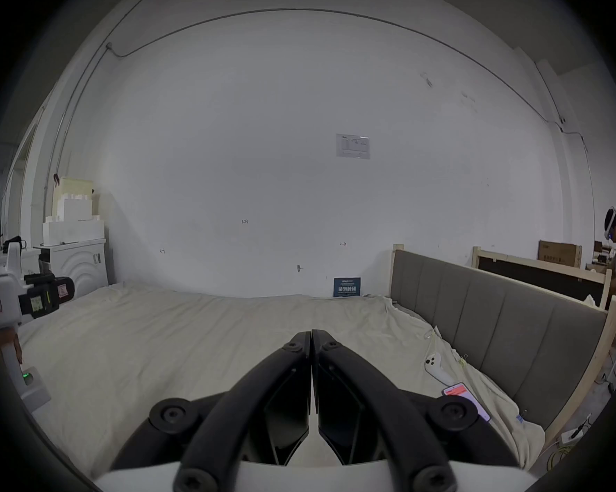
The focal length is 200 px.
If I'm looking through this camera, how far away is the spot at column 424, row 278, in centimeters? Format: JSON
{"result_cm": 77.7}
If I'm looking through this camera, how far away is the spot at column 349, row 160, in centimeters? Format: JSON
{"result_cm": 116.5}
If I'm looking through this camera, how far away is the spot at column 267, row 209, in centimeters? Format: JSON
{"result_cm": 117.2}
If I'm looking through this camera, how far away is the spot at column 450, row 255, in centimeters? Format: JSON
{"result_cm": 125.6}
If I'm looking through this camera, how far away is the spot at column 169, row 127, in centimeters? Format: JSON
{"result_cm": 105.9}
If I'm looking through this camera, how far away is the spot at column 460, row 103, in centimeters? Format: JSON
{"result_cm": 113.6}
